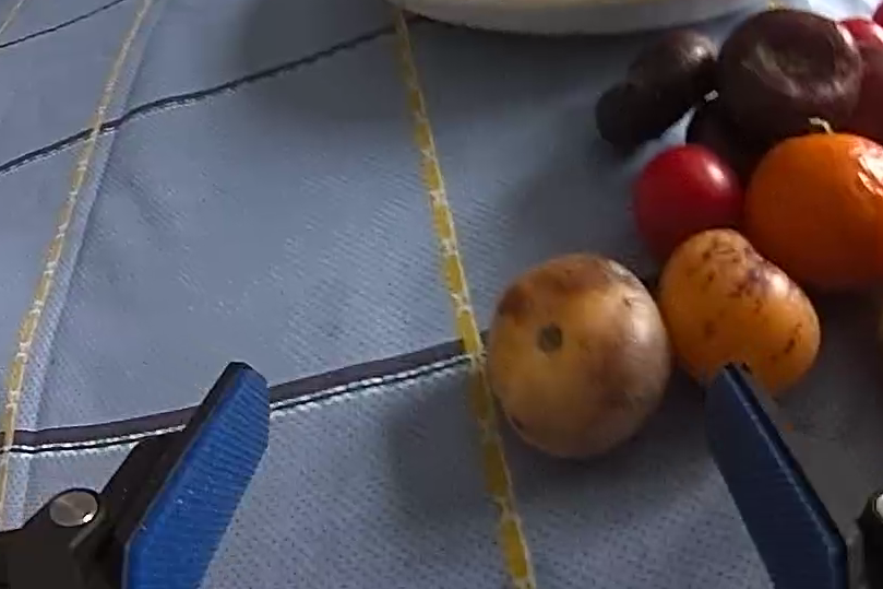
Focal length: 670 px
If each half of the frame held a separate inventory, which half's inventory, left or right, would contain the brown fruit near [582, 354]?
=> Right
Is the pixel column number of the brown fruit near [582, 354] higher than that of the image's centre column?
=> Yes
